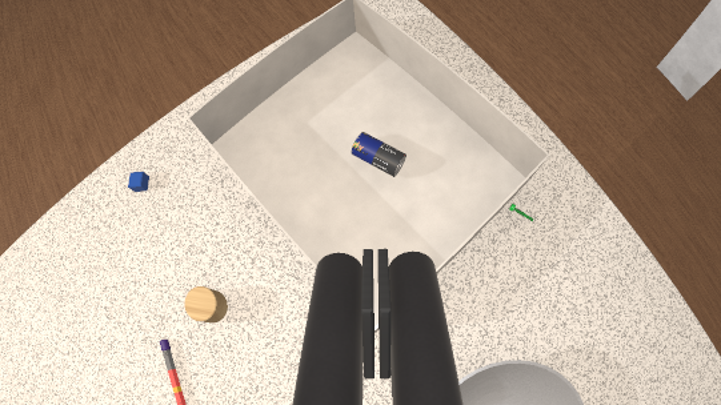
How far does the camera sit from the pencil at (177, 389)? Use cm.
38.1 centimeters

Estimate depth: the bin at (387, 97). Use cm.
47.4 centimeters

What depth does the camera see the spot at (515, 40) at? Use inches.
50.9 inches

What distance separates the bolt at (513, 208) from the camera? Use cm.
42.3 centimeters

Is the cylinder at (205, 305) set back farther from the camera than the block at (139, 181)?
no

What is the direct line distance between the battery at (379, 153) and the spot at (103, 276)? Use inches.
13.2 inches

